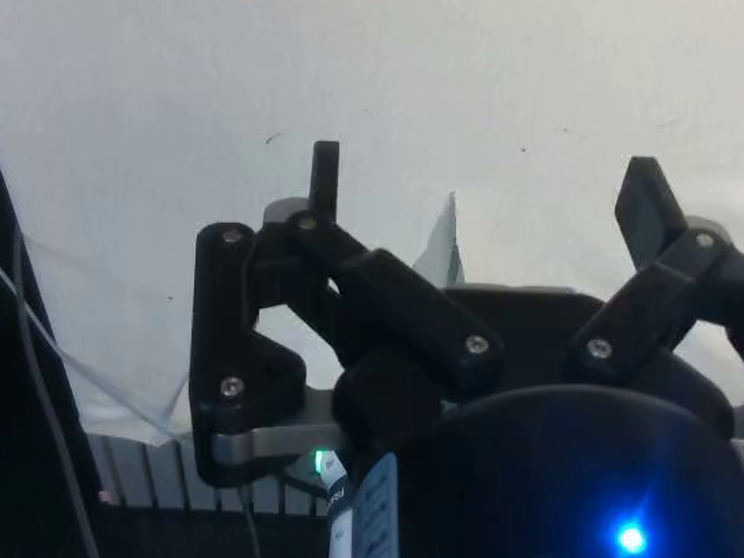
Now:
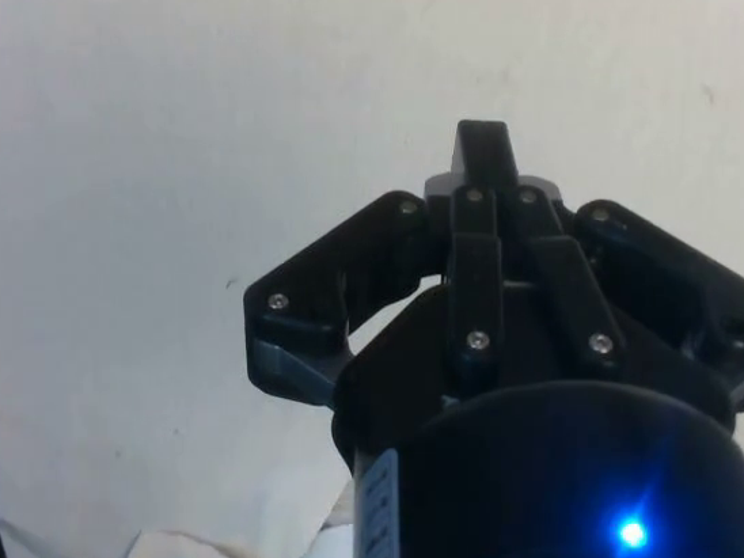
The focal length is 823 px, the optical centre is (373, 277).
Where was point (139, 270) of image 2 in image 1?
[183, 124]
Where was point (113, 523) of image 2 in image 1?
[167, 360]
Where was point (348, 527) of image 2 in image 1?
hidden
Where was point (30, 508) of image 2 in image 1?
[92, 345]
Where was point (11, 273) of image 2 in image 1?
[66, 125]
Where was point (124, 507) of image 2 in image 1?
[176, 345]
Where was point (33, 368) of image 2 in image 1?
[89, 216]
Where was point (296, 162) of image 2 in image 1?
[331, 16]
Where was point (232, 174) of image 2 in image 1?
[270, 29]
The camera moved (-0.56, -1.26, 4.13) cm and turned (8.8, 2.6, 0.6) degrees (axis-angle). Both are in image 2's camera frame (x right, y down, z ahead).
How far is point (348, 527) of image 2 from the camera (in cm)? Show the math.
In image 1: hidden, so can't triangulate
Depth ≈ 76.5 cm
